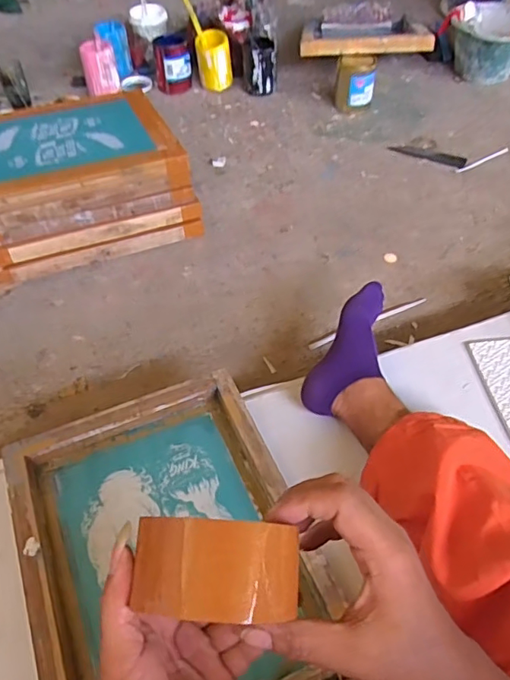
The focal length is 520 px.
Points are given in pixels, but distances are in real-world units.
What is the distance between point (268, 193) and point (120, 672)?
1147 mm

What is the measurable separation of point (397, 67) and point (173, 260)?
3.317ft

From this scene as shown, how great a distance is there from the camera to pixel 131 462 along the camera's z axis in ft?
2.52

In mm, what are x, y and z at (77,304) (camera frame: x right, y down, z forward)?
(-362, -73, 1060)

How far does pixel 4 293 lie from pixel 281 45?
3.858 ft

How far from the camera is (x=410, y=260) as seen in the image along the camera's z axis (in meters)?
1.12

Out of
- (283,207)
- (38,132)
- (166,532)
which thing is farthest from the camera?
(283,207)

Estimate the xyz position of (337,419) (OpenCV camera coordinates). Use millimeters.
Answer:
(126, 120, 789)

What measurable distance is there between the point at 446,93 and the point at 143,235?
1008 mm

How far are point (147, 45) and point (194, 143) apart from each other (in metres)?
0.47

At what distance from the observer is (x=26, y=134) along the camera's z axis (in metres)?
1.09

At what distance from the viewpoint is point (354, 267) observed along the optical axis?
1116mm

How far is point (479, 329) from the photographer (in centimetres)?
90.6

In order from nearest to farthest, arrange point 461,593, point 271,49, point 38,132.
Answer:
point 461,593 < point 38,132 < point 271,49

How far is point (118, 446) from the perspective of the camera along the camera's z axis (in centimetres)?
78.5

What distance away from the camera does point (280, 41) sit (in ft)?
5.43

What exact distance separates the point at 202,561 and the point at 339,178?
1.19m

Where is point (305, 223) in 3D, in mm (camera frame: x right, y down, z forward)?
(116, -269, 1216)

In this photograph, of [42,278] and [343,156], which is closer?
[42,278]

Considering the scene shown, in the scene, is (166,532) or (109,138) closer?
(166,532)

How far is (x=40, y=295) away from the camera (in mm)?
1066

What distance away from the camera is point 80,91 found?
1553 mm

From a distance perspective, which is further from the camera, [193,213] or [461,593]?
[193,213]
